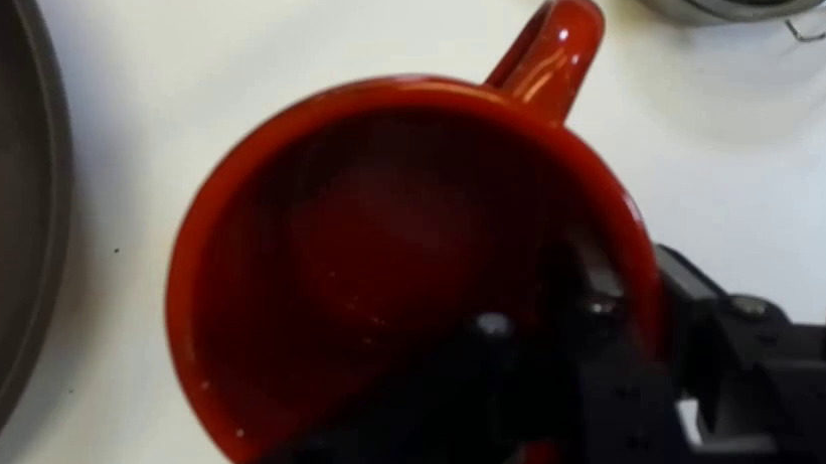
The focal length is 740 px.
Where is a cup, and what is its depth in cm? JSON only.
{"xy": [378, 212], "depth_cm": 19.4}
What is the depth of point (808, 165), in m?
0.315
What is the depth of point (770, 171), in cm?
31.3
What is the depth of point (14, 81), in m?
0.289
